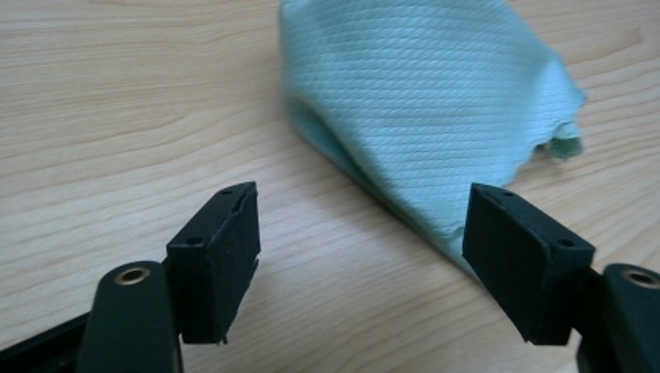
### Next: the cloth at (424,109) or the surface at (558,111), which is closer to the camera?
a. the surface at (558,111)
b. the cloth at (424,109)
b

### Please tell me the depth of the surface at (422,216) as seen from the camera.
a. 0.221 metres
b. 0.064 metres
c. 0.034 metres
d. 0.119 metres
d

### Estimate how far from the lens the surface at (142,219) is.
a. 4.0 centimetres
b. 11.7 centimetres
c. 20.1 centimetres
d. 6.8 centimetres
b

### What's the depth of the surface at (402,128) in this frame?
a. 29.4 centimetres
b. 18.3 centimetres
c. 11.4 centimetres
c

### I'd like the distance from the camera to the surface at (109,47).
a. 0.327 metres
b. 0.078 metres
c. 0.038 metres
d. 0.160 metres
d

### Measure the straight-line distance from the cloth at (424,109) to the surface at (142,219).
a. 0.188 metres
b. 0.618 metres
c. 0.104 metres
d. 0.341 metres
c

